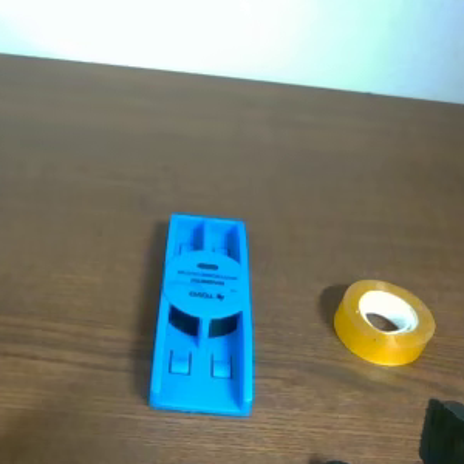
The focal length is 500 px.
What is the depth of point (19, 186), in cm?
39.2
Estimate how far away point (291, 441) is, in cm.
25.3
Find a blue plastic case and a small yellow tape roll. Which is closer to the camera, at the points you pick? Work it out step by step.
Blue plastic case: pixel (201, 358), depth ≈ 27.6 cm
Small yellow tape roll: pixel (373, 297), depth ≈ 31.8 cm
Comparison: 27.6 < 31.8
Closer to the camera: blue plastic case
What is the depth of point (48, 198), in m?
0.38
